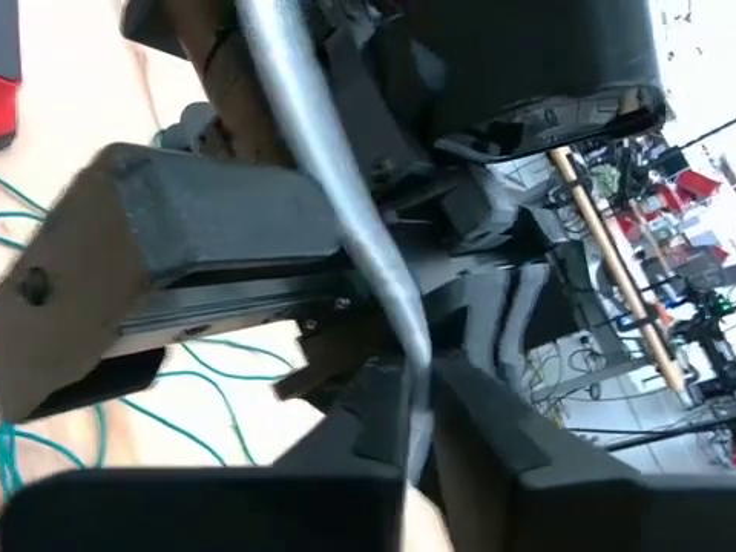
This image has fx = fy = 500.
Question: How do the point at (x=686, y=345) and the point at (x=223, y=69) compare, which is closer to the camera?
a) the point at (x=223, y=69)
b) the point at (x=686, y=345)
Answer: a

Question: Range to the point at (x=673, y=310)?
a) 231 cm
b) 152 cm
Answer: a

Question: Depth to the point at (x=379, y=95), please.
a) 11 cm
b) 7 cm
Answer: a

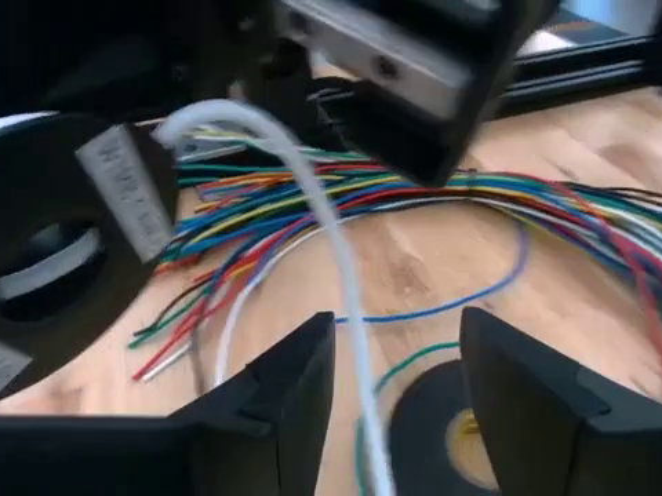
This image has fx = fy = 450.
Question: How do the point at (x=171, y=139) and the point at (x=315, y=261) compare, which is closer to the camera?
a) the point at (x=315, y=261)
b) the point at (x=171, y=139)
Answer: b

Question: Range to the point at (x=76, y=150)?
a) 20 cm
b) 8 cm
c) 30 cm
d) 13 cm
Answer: b

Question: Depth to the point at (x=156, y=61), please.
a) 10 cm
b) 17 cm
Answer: a

